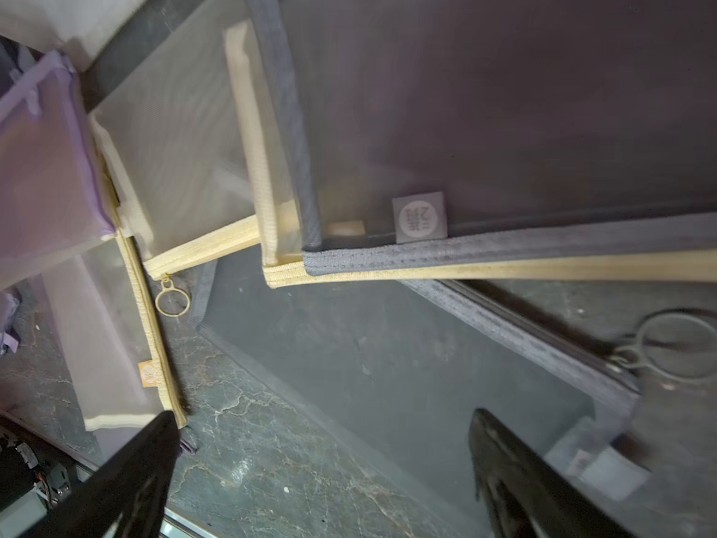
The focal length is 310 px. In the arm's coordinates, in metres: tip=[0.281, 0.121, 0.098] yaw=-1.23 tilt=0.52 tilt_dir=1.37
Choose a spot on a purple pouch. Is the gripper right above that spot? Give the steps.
Purple pouch: at (29, 173)
Where the gripper would land: (390, 322)
Error right in the picture: about -0.291 m
Error up in the picture: about 0.078 m
Picture right, in the arm's axes = (cos(yaw), sin(yaw)) = (cos(-1.23), sin(-1.23)) = (0.334, -0.942)
Picture up, in the arm's axes = (-sin(yaw), cos(yaw)) = (0.942, 0.334)
Move = error right * picture right + error up * picture up = -0.291 * (0.334, -0.942) + 0.078 * (0.942, 0.334) = (-0.024, 0.300) m
Target = tip + move = (0.281, 0.121) + (-0.024, 0.300) = (0.257, 0.421) m
Distance to move = sqrt((-0.024)^2 + 0.300^2) = 0.301 m
Lined up (within 0.02 m)? 0.301 >= 0.02, so no
